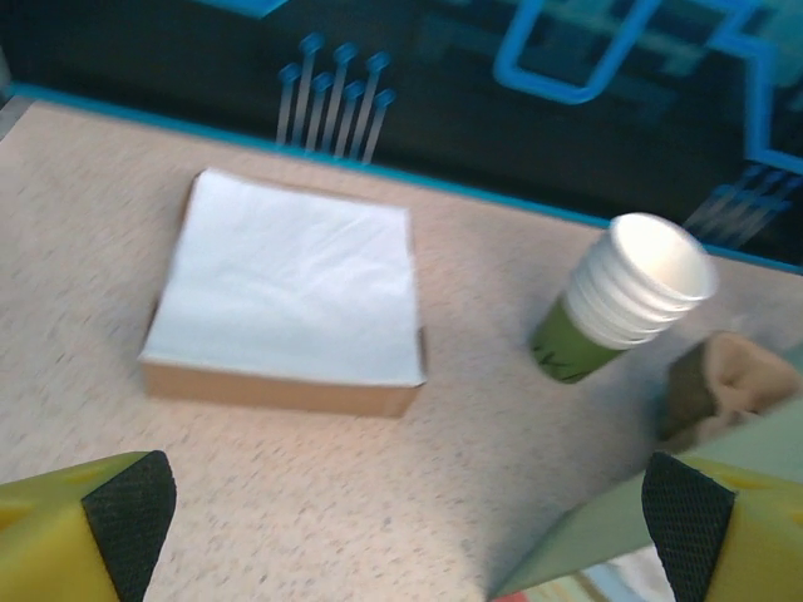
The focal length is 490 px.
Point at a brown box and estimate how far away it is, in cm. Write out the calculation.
Location: (291, 295)
Opposite edges: (165, 279), (422, 332)
Apparent size = √((422 − 165)² + (332 − 279)²) = 262 px
Physical size ≈ 20.7 cm
Depth = focal length × physical size ÷ apparent size = 490 × 20.7 ÷ 262 = 38.7 cm
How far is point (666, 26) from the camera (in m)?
0.52
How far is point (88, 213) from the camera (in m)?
0.46
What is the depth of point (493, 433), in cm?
44.0
